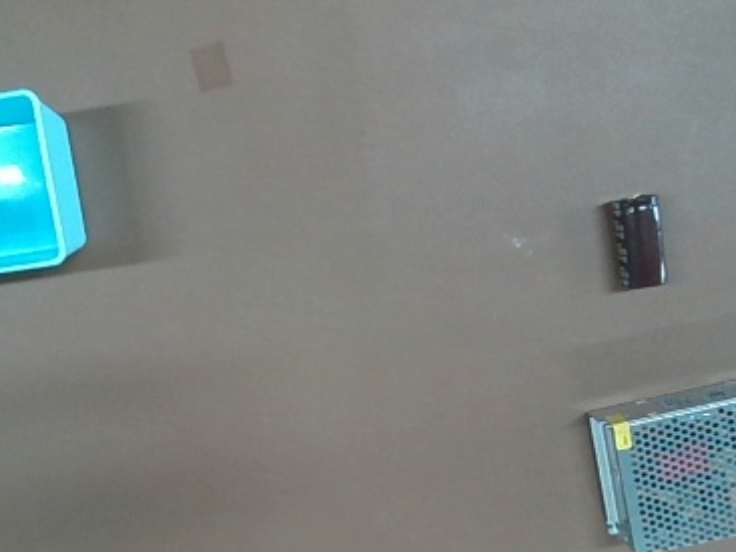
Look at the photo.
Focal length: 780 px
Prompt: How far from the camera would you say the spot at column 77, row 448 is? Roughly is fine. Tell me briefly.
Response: The spot at column 77, row 448 sits about 0.55 m away.

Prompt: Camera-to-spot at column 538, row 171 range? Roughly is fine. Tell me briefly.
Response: The spot at column 538, row 171 sits about 0.56 m away.

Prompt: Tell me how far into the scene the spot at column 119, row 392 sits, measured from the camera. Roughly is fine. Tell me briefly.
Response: It's 0.55 m away.

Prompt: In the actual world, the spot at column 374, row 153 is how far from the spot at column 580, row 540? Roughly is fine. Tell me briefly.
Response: That's roughly 0.32 m.

